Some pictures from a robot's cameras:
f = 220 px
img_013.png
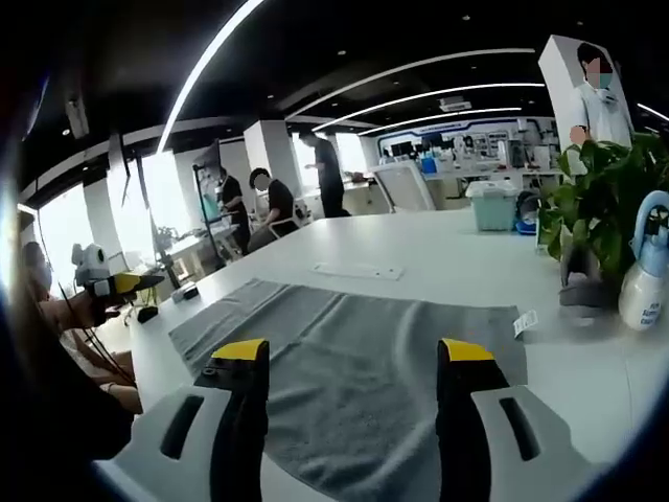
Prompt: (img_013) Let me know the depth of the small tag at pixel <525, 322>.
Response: 23.9 cm.

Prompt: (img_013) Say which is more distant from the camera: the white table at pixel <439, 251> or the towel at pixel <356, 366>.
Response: The white table.

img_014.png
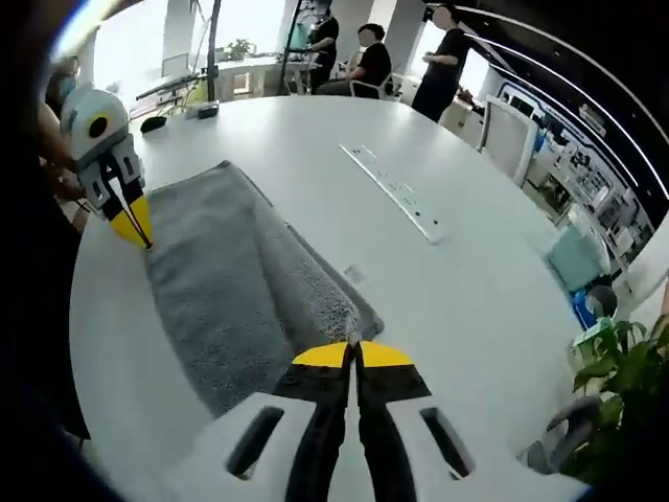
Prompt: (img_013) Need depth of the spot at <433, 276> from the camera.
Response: 45.4 cm.

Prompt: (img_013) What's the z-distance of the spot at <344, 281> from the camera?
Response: 52.4 cm.

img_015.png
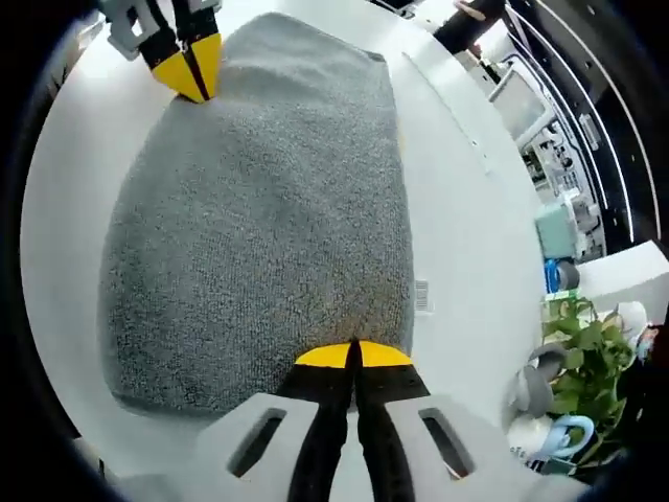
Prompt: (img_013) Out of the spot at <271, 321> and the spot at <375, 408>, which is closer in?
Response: The spot at <375, 408>.

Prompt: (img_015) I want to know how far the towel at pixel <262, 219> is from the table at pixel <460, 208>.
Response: 20.5 cm.

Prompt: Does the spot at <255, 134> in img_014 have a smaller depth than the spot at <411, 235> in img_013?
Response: Yes.

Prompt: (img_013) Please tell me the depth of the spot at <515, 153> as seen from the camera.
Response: 225.6 cm.

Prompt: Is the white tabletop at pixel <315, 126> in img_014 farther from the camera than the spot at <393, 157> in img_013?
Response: No.

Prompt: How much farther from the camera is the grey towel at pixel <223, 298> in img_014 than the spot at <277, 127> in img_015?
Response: 6.6 cm.

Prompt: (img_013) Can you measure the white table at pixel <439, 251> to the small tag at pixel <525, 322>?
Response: 33.5 cm.

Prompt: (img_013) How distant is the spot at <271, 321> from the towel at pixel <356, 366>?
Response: 21.5 cm.

